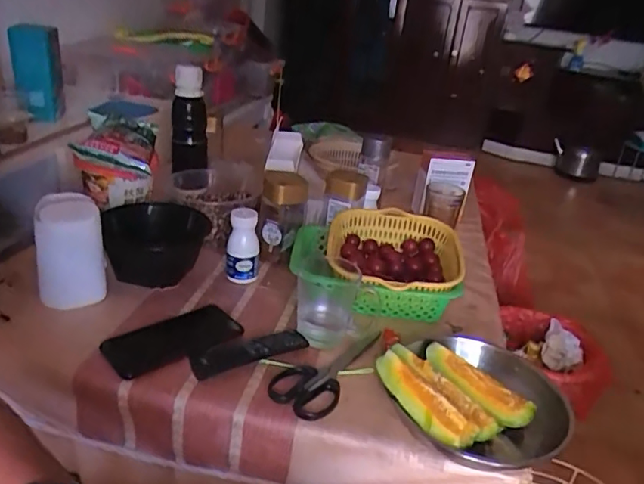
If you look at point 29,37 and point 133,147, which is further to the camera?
point 29,37

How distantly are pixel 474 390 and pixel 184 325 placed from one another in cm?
36.1

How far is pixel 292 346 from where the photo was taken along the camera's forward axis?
67.5cm

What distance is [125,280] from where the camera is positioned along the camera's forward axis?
0.780m

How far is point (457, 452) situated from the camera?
0.519 meters

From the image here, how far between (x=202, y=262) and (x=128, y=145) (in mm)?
225

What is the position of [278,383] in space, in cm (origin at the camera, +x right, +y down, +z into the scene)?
(-5.0, 16.2, 61.4)

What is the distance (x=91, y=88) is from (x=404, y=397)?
1.201 metres

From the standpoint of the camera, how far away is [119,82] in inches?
54.24

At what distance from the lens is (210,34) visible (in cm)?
172.9

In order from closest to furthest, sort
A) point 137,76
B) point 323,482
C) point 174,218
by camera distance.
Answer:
1. point 323,482
2. point 174,218
3. point 137,76

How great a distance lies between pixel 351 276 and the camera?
714mm

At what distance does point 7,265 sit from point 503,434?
0.674 metres

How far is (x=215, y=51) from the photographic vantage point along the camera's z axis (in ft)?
5.832

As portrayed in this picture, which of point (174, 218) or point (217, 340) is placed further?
point (174, 218)

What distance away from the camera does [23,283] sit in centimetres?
71.7

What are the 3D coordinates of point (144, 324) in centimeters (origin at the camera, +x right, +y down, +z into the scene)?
(-23.0, 10.6, 69.2)

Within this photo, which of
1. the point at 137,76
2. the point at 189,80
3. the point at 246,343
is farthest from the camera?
the point at 137,76

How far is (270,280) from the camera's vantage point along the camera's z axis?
0.828m

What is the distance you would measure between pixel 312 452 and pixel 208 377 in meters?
0.142

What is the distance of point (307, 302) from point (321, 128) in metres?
0.818

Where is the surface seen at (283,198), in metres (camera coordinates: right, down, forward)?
(-0.059, -0.068, 0.829)

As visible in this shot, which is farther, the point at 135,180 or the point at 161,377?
the point at 135,180
